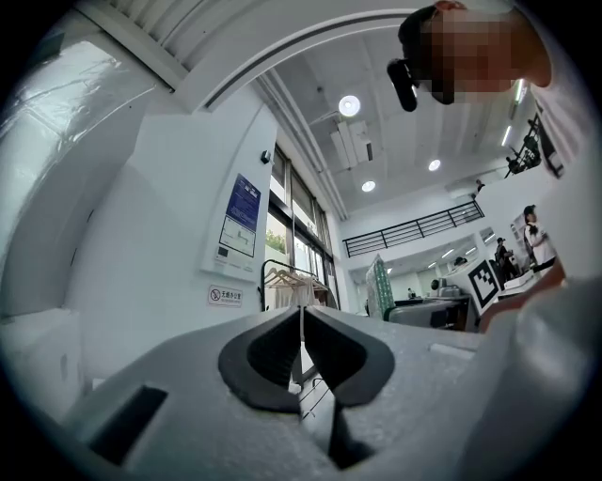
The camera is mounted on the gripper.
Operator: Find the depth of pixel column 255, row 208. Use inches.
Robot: Around 47.9 in.
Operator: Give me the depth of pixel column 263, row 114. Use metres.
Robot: Its depth is about 2.024 m.
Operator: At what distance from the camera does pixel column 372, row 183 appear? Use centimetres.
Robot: Depth: 505.2 cm.
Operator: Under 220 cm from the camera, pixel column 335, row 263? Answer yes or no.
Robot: no
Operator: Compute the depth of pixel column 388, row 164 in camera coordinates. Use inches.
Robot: I'd estimate 177.5 in.
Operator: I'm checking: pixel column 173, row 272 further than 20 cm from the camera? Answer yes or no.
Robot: yes
